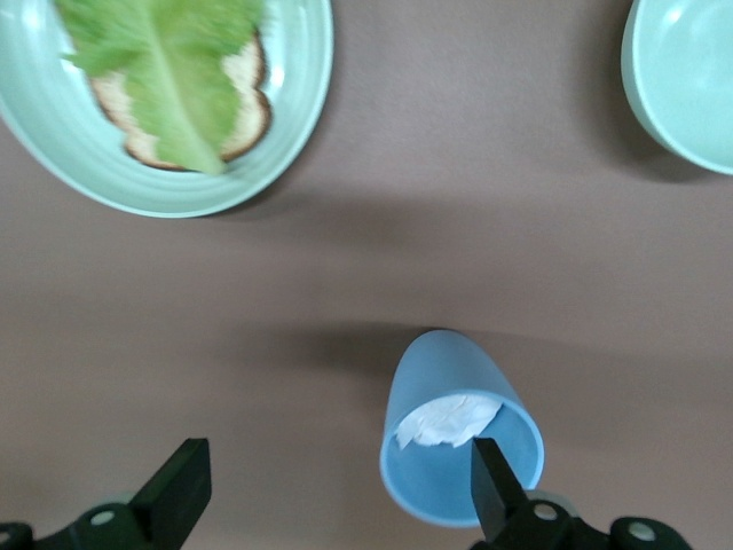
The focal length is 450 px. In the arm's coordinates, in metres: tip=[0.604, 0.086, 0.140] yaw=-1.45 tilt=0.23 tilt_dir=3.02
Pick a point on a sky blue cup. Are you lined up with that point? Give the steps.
Sky blue cup: at (426, 478)
Where the gripper would land: (366, 307)
Offset right in the image: about 0.038 m
Offset up in the image: about -0.078 m
Image right, in the arm's axes = (cos(yaw), sin(yaw)) = (cos(-1.45), sin(-1.45)) = (0.121, -0.993)
Image up, in the arm's axes = (-sin(yaw), cos(yaw)) = (0.993, 0.121)
Move = offset right * image right + offset up * image up = 0.038 * (0.121, -0.993) + (-0.078) * (0.993, 0.121) = (-0.073, -0.047) m
Goal = tip + move = (0.604, 0.086) + (-0.073, -0.047) = (0.531, 0.039) m
Distance to move = sqrt((-0.073)^2 + (-0.047)^2) = 0.087 m
Lined up (within 0.02 m)? 0.087 >= 0.02, so no
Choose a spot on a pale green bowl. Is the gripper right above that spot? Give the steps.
Pale green bowl: at (678, 40)
Where the gripper would land: (366, 307)
Offset right in the image: about 0.173 m
Offset up in the image: about 0.156 m
Image right, in the arm's axes = (cos(yaw), sin(yaw)) = (cos(-1.45), sin(-1.45)) = (0.121, -0.993)
Image up, in the arm's axes = (-sin(yaw), cos(yaw)) = (0.993, 0.121)
Move = offset right * image right + offset up * image up = 0.173 * (0.121, -0.993) + 0.156 * (0.993, 0.121) = (0.176, -0.153) m
Goal = tip + move = (0.604, 0.086) + (0.176, -0.153) = (0.780, -0.067) m
Distance to move = sqrt(0.176^2 + (-0.153)^2) = 0.233 m
Lined up (within 0.02 m)? 0.233 >= 0.02, so no
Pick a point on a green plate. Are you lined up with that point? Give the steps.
Green plate: at (49, 108)
Where the gripper would land: (366, 307)
Offset right in the image: about -0.185 m
Offset up in the image: about 0.132 m
Image right, in the arm's axes = (cos(yaw), sin(yaw)) = (cos(-1.45), sin(-1.45)) = (0.121, -0.993)
Image up, in the arm's axes = (-sin(yaw), cos(yaw)) = (0.993, 0.121)
Move = offset right * image right + offset up * image up = -0.185 * (0.121, -0.993) + 0.132 * (0.993, 0.121) = (0.109, 0.200) m
Goal = tip + move = (0.604, 0.086) + (0.109, 0.200) = (0.713, 0.286) m
Distance to move = sqrt(0.109^2 + 0.200^2) = 0.228 m
Lined up (within 0.02 m)? 0.228 >= 0.02, so no
